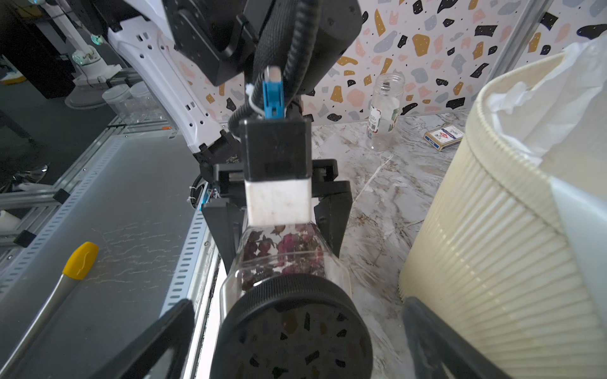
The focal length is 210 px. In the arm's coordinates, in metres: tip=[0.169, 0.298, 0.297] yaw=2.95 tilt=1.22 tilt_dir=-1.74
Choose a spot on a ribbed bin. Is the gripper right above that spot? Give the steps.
Ribbed bin: at (490, 269)
Going straight down, the gripper lands at: (312, 373)
Offset right in the picture ≈ 0.139 m
Offset up in the picture ≈ 0.041 m
Picture right, in the arm's axes = (cos(yaw), sin(yaw)) = (cos(2.95), sin(2.95)) = (-0.982, 0.190)
Picture up, in the arm's axes = (-sin(yaw), cos(yaw)) = (-0.190, -0.982)
Move = offset right × picture right + offset up × picture up = 0.139 × (-0.982, 0.190) + 0.041 × (-0.190, -0.982) = (-0.144, -0.014) m
New position = tip + move = (0.169, 0.298) + (-0.144, -0.014) = (0.025, 0.284) m
Length of the move = √((-0.144)² + (-0.014)²) = 0.145 m
Lined up (within 0.02 m)? 0.145 ≥ 0.02, so no
